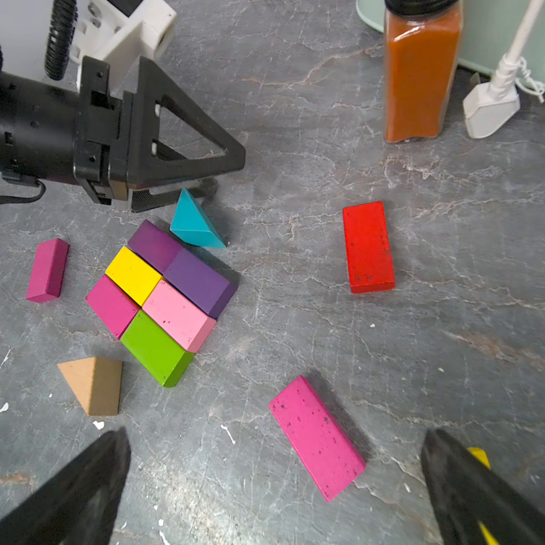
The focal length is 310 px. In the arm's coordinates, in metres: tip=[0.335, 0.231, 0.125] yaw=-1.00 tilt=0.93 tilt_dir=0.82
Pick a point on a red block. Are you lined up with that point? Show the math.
Red block: pixel (367, 245)
Where the gripper would land if lowered straight down: (330, 433)
Error right in the picture ≈ 0.034 m
Error up in the picture ≈ 0.112 m
Picture right, in the arm's axes = (cos(yaw), sin(yaw)) = (cos(-1.00), sin(-1.00)) = (0.540, -0.841)
Picture up, in the arm's axes = (-sin(yaw), cos(yaw)) = (0.841, 0.540)
Move = error right * picture right + error up * picture up = 0.034 * (0.540, -0.841) + 0.112 * (0.841, 0.540) = (0.113, 0.032) m
New position = tip + move = (0.335, 0.231) + (0.113, 0.032) = (0.448, 0.263) m
Distance to move = sqrt(0.113^2 + 0.032^2) = 0.117 m
Lined up (within 0.02 m)? 0.117 >= 0.02, so no
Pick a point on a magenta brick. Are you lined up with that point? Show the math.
Magenta brick: pixel (49, 262)
Where the gripper would land if lowered straight down: (330, 433)
Error right in the picture ≈ -0.279 m
Error up in the picture ≈ 0.143 m
Picture right, in the arm's axes = (cos(yaw), sin(yaw)) = (cos(-1.00), sin(-1.00)) = (0.540, -0.841)
Picture up, in the arm's axes = (-sin(yaw), cos(yaw)) = (0.841, 0.540)
Move = error right * picture right + error up * picture up = -0.279 * (0.540, -0.841) + 0.143 * (0.841, 0.540) = (-0.030, 0.312) m
New position = tip + move = (0.335, 0.231) + (-0.030, 0.312) = (0.305, 0.543) m
Distance to move = sqrt((-0.030)^2 + 0.312^2) = 0.313 m
Lined up (within 0.02 m)? 0.313 >= 0.02, so no
